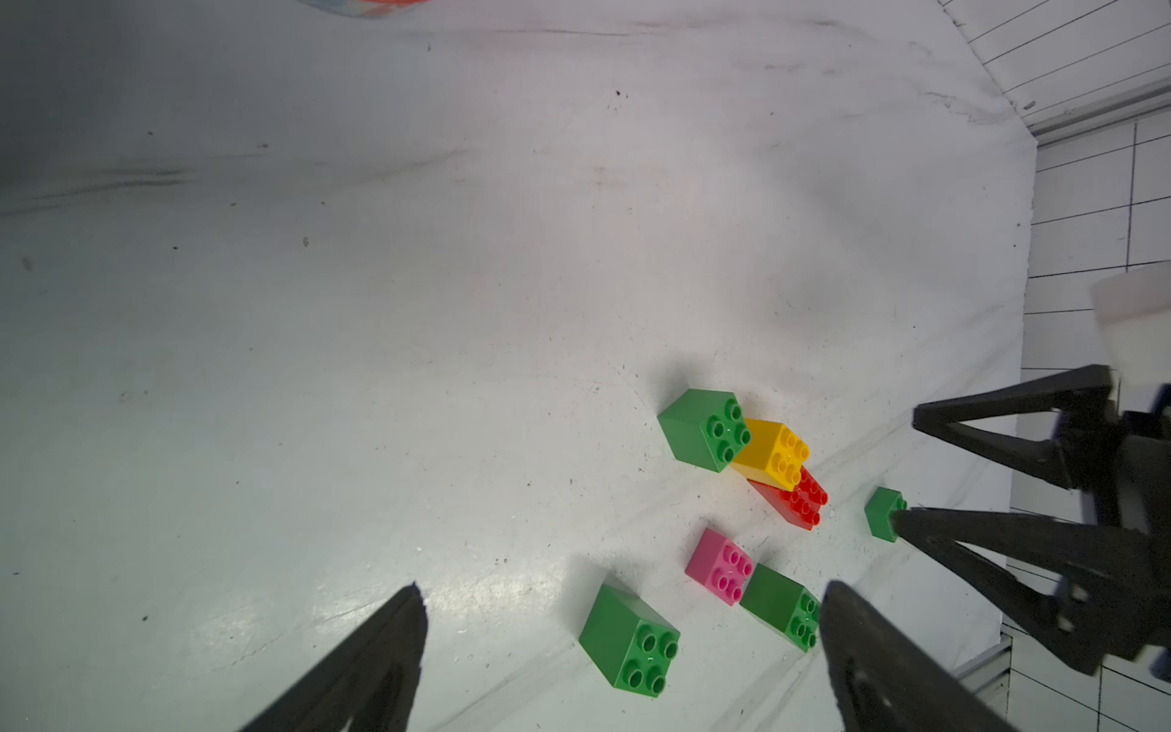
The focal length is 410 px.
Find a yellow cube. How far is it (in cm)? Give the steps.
Position in the image: (770, 461)
Edges: (747, 445), (802, 464)
Size in the image = √((802 - 747)² + (464 - 445)²) = 58 px
Actual size ≈ 3.2 cm
Distance = focal length × actual size / size in the image = 410 × 3.2 / 58 = 22.6 cm
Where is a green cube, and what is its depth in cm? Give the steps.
Position in the image: (628, 638)
Edges: (585, 625), (671, 660)
Size in the image = √((671 - 585)² + (660 - 625)²) = 93 px
Actual size ≈ 4.8 cm
Distance = focal length × actual size / size in the image = 410 × 4.8 / 93 = 21.2 cm
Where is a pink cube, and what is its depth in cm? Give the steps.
Position in the image: (721, 565)
Edges: (696, 548), (743, 583)
Size in the image = √((743 - 696)² + (583 - 548)²) = 59 px
Actual size ≈ 3.8 cm
Distance = focal length × actual size / size in the image = 410 × 3.8 / 59 = 26.4 cm
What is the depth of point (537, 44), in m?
0.213
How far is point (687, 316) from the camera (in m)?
0.269
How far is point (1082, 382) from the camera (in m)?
0.199
